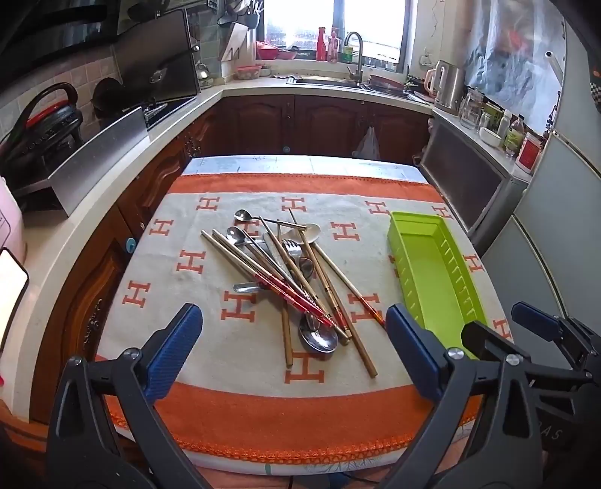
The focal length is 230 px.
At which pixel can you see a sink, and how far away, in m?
(327, 79), 1.215 m

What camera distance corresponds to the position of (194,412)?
19.0 centimetres

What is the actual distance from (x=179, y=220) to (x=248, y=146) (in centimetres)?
83.3

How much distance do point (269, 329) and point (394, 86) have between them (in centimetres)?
134.8

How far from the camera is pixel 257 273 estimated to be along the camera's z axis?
31.8 cm

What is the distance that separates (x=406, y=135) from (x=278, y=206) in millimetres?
995

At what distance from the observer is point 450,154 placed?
32.85 inches

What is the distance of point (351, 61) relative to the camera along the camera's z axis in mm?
1206

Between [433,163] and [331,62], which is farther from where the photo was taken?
[331,62]

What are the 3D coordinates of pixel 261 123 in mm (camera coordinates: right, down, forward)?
(-164, -553, 1034)

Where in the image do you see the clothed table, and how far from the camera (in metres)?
(233, 421), 0.189 metres

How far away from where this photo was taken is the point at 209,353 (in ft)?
0.81

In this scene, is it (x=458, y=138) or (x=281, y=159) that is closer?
(x=281, y=159)

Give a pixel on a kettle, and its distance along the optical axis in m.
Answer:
(447,83), 0.837 m

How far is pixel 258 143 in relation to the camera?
1.11 m

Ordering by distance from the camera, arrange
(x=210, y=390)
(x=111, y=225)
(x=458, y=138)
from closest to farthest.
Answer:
(x=210, y=390) < (x=111, y=225) < (x=458, y=138)

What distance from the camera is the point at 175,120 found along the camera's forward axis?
0.57m

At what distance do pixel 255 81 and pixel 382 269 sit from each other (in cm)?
116.4

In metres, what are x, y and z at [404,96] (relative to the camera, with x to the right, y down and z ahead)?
(0.622, -0.792, 1.024)

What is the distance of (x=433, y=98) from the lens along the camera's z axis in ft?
3.47

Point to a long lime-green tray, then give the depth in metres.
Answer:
[436,271], 0.341 metres
